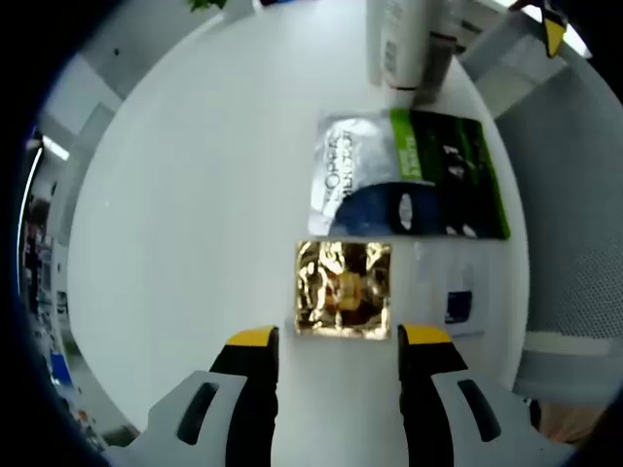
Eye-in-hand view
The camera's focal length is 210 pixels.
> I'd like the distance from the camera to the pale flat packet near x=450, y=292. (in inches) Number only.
4.8
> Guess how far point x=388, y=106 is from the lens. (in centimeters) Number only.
15.3
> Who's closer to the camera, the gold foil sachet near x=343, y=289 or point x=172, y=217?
gold foil sachet near x=343, y=289
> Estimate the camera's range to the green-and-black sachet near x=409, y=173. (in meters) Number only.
0.139
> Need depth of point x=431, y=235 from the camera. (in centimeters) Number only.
13.0
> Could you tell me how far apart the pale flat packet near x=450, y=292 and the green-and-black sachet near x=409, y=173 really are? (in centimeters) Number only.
8.9
